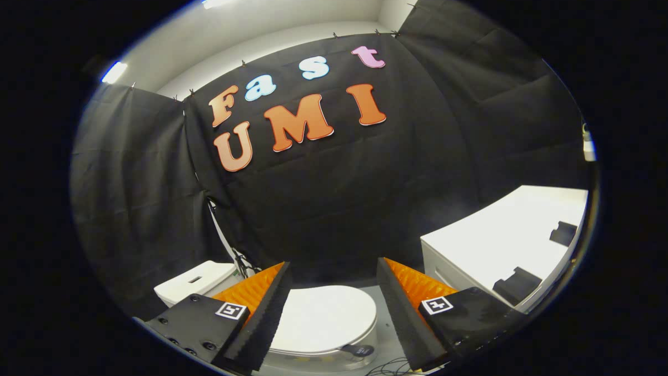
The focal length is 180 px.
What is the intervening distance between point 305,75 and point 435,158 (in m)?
0.918

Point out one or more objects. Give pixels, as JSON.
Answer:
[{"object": "cables", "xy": [383, 372]}, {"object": "closed toilet lid", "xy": [322, 320]}, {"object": "toilet tank", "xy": [194, 283]}, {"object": "white cabinet", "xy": [506, 239]}]

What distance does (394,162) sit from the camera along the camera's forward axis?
847mm

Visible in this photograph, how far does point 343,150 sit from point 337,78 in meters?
0.496

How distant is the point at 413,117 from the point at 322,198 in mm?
701

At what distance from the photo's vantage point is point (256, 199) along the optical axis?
0.946 meters

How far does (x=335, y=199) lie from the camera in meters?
0.902

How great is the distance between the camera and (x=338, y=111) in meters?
0.851

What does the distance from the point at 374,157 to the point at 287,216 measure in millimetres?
572

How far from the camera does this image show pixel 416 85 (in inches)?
31.25

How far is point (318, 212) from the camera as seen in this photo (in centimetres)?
92.1

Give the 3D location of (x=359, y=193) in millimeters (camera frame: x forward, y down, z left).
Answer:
(886, 33, -126)

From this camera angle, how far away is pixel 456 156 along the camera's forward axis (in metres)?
0.829

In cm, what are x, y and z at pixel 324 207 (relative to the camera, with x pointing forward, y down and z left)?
(91.3, 11.3, 4.7)

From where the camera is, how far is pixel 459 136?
32.01 inches
